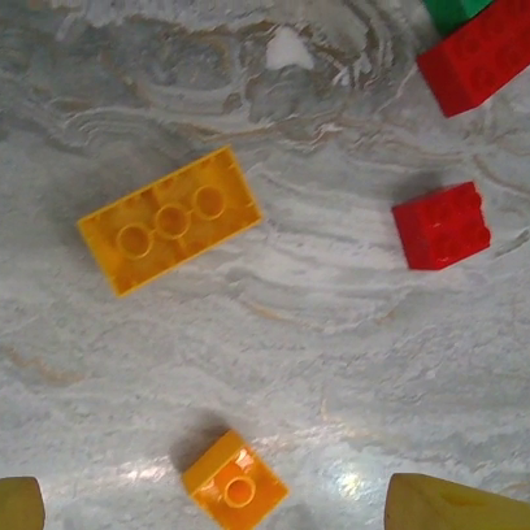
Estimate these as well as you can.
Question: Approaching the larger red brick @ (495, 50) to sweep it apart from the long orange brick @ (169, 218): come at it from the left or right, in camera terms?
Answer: left

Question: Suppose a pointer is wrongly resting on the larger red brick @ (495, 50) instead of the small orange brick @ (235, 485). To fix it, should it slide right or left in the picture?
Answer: left

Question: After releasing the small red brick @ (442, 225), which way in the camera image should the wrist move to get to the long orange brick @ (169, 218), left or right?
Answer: left

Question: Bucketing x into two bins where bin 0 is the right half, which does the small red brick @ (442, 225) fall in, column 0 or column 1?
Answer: column 0

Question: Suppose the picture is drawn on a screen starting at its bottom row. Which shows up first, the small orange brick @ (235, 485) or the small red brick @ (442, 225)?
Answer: the small orange brick

